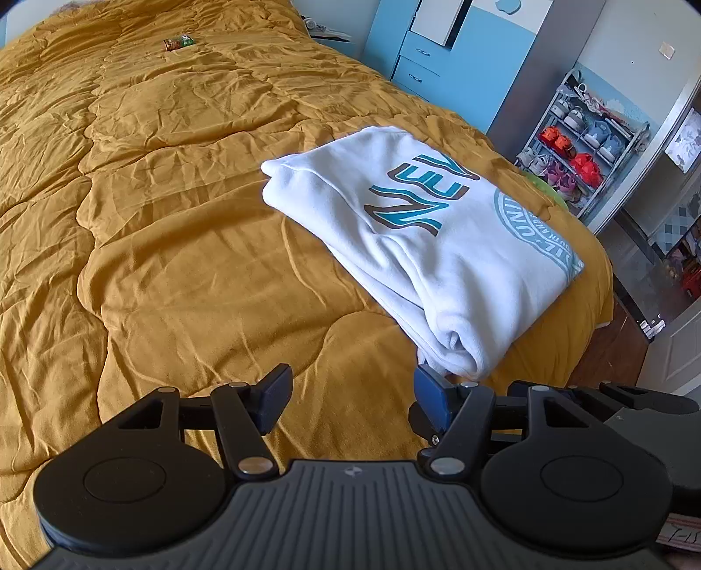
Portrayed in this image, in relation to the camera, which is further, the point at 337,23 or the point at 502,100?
the point at 337,23

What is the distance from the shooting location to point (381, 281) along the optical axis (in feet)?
0.72

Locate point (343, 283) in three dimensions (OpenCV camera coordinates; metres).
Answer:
(-0.007, -0.007, 0.237)

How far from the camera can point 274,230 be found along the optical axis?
257 mm

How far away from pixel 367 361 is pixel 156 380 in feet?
0.43

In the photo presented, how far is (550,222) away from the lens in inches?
17.11

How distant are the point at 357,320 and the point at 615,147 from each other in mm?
1695

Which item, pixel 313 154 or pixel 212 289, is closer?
pixel 212 289

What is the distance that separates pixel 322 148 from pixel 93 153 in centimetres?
29.5

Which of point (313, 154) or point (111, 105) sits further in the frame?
point (111, 105)

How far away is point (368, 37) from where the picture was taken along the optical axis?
68.89 inches

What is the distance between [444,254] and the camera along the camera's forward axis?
0.813 ft

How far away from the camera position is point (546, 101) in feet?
4.39

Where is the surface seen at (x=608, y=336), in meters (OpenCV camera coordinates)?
(1.352, 0.226, 1.336)

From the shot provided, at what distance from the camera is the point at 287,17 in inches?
41.89

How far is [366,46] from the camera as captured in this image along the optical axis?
1.80 meters

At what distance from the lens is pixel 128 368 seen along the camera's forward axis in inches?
6.26

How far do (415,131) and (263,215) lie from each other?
34.2cm

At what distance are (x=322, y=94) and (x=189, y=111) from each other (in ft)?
0.83

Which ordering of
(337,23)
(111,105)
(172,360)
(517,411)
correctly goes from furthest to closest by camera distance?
1. (337,23)
2. (111,105)
3. (172,360)
4. (517,411)

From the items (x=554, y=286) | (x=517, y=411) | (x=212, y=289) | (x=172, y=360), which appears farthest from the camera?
(x=554, y=286)

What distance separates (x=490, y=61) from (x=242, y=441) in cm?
176.0

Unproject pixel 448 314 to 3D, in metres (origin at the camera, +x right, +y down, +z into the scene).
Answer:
(0.063, 0.013, 0.208)
